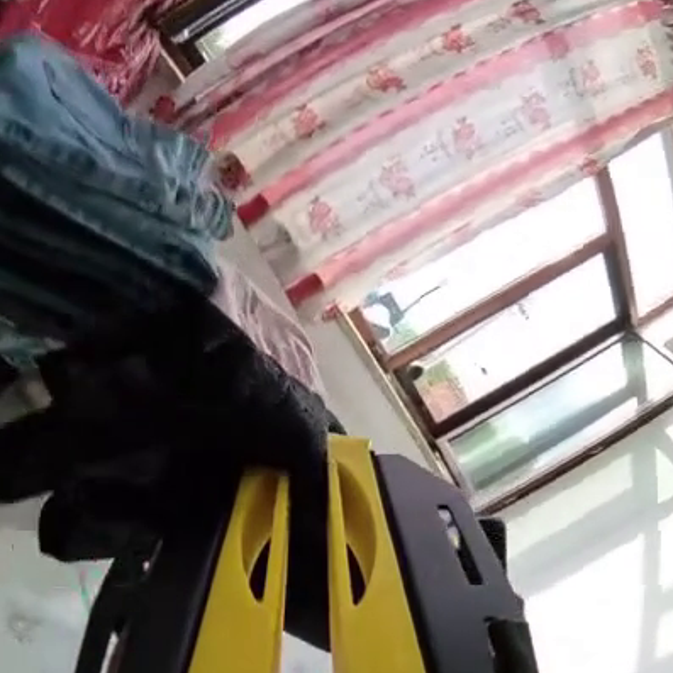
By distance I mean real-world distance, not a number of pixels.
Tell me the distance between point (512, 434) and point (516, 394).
approx 28.7cm
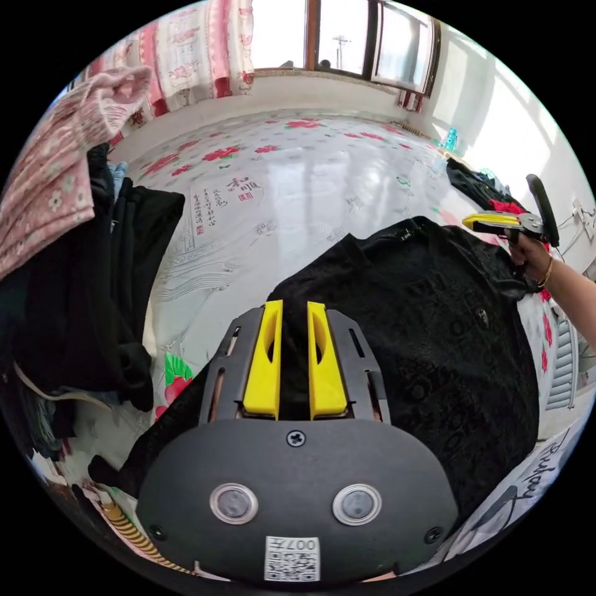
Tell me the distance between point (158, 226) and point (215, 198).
approx 20.3cm
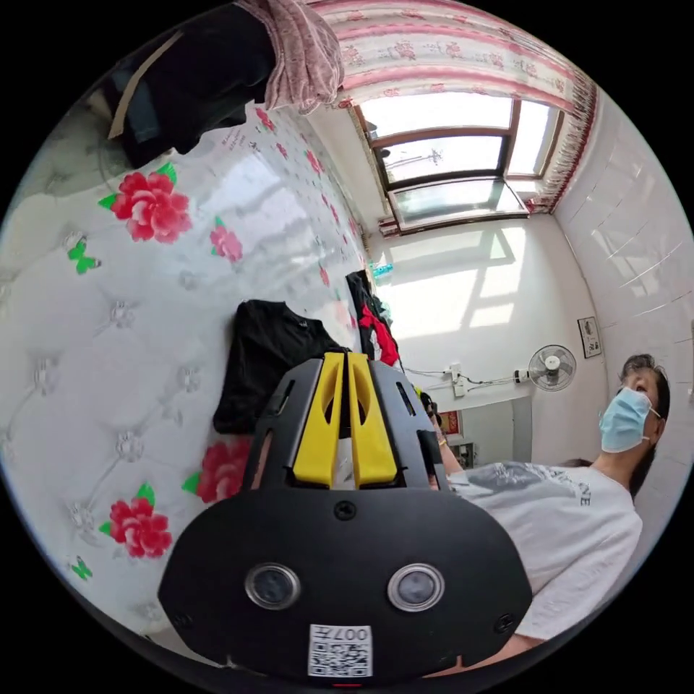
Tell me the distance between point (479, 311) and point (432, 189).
approx 167.6cm
